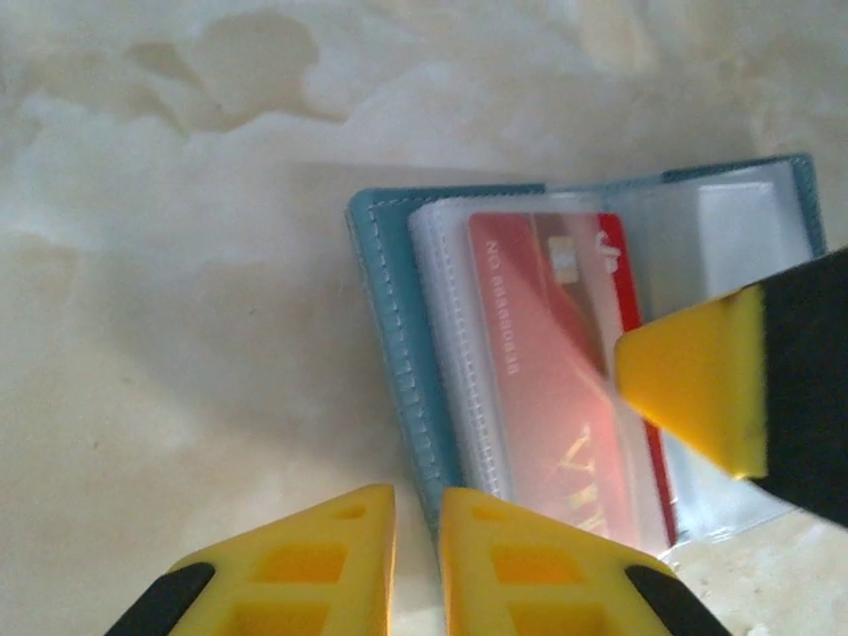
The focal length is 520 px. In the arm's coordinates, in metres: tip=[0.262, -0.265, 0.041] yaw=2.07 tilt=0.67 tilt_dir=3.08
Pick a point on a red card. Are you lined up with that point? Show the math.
Red card: pixel (558, 297)
Spot straight below the gripper: (372, 483)
Offset right in the picture ≈ 0.034 m
Offset up in the picture ≈ 0.042 m
Picture right, in the arm's axes = (cos(yaw), sin(yaw)) = (cos(2.07), sin(2.07)) = (-0.479, 0.878)
Picture up, in the arm's axes = (-sin(yaw), cos(yaw)) = (-0.878, -0.479)
Move = offset right · picture right + offset up · picture up = 0.034 · (-0.479, 0.878) + 0.042 · (-0.878, -0.479) = (-0.053, 0.010) m
Target = tip + move = (0.262, -0.265) + (-0.053, 0.010) = (0.209, -0.255) m
Distance to move = √((-0.053)² + 0.010²) = 0.054 m
Lined up (within 0.02 m)? 0.054 ≥ 0.02, so no
